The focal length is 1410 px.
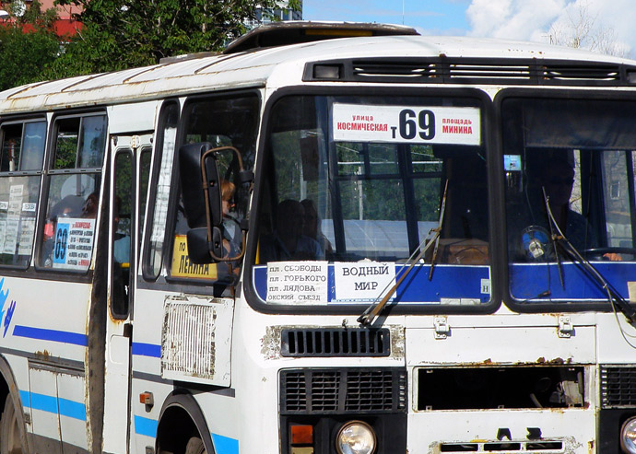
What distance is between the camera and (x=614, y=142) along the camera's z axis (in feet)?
22.1

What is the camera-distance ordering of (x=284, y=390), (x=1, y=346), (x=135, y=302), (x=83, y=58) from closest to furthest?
(x=284, y=390), (x=135, y=302), (x=1, y=346), (x=83, y=58)

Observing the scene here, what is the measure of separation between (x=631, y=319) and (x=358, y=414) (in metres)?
1.39

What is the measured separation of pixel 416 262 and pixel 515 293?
49 centimetres

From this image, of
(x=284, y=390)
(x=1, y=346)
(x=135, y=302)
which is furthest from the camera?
(x=1, y=346)

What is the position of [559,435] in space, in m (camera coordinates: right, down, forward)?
(1.09, 0.94, 6.36)

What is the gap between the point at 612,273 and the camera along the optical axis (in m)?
6.58

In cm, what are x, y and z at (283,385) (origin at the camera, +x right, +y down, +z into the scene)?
(-15, 69, 610)

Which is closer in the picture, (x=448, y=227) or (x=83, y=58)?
(x=448, y=227)

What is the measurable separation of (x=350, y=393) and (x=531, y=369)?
2.90ft

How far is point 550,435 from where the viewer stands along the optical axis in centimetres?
636

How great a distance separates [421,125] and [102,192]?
2.49 m

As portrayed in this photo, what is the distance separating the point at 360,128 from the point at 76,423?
9.63 ft

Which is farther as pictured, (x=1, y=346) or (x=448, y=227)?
(x=1, y=346)

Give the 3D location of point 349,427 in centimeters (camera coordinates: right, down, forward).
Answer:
(14, 88, 614)

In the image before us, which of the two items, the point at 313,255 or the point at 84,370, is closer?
the point at 313,255

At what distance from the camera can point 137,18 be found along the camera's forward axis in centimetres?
2525

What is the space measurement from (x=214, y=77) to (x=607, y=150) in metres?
1.96

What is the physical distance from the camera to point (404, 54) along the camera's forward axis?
6.53m

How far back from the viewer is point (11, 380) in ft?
30.4

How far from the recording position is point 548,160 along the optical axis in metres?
6.59

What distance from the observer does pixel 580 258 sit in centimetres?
654

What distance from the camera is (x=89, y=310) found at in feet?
26.6
